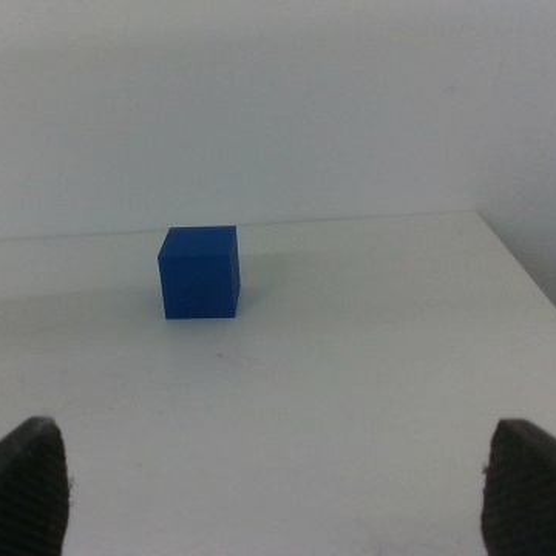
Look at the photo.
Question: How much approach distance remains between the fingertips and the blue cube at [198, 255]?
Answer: about 34 centimetres

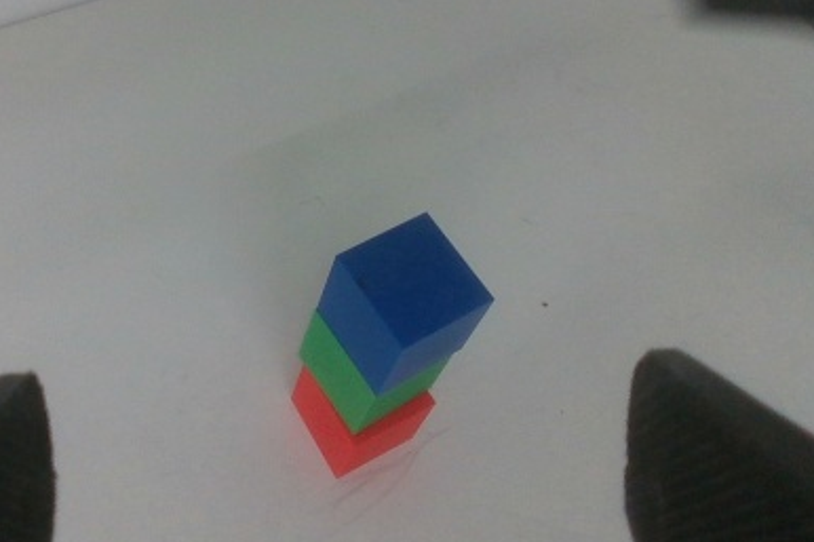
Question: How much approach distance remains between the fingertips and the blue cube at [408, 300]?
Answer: about 25 centimetres

